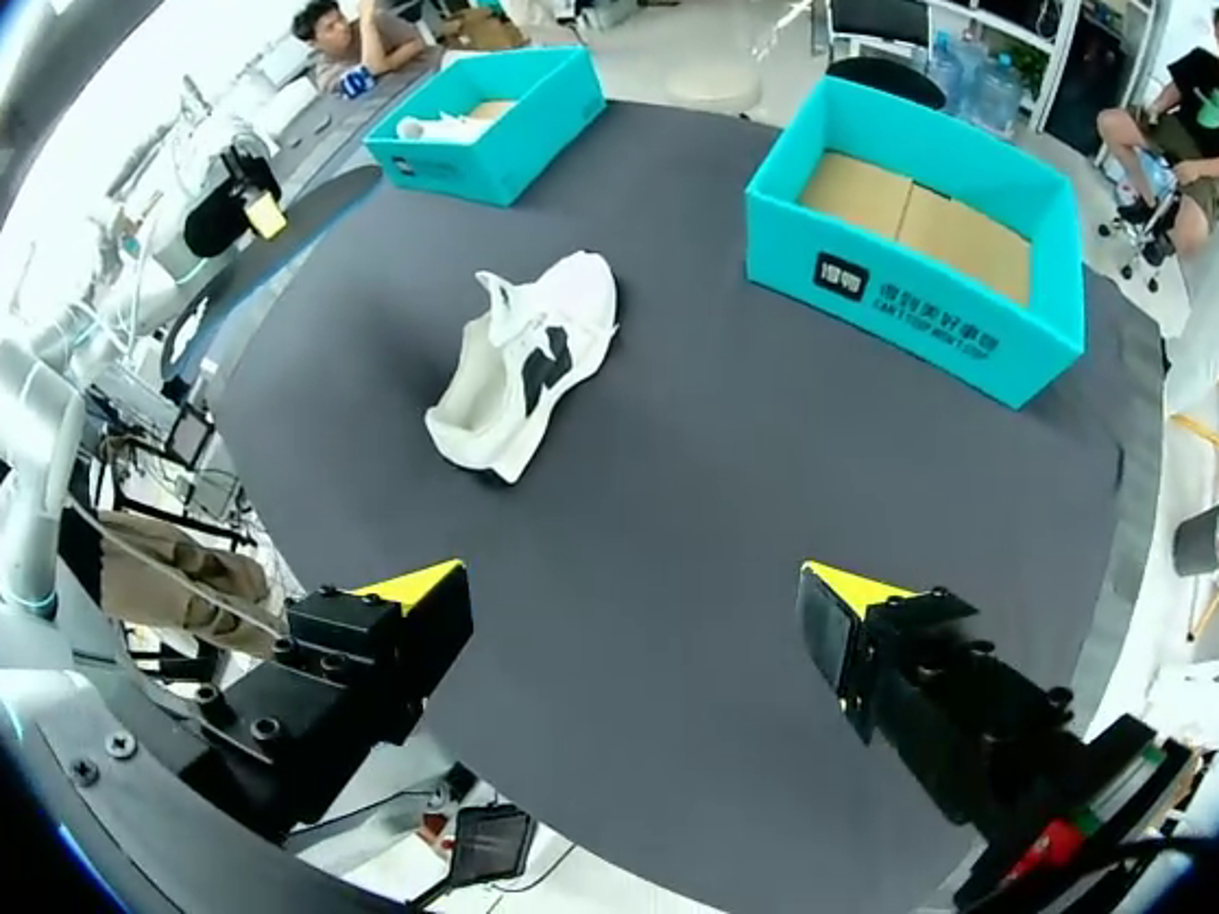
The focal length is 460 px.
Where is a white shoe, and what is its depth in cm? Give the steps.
Location: (541, 337)
Edge pixels: (463, 336), (580, 379)
Size in pixels = √((580 - 463)² + (379 - 336)²) = 125 px
Real size ≈ 13.6 cm
Depth = focal length × real size / size in pixels = 460 × 13.6 / 125 = 50.0 cm
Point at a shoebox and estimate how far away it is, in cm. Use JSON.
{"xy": [899, 221], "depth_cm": 50.9}
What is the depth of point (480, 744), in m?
0.379
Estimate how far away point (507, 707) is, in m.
0.393
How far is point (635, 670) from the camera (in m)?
0.389
